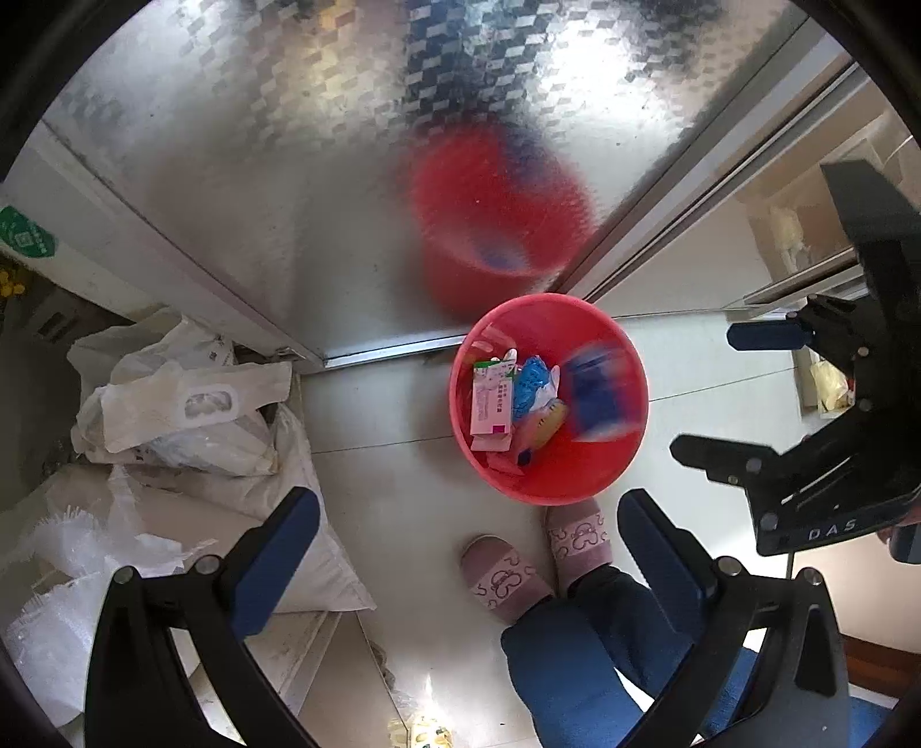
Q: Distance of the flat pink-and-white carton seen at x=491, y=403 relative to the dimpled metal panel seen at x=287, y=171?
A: roughly 0.385 metres
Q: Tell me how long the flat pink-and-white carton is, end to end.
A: roughly 0.130 metres
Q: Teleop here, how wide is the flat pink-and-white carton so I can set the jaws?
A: roughly 0.056 metres
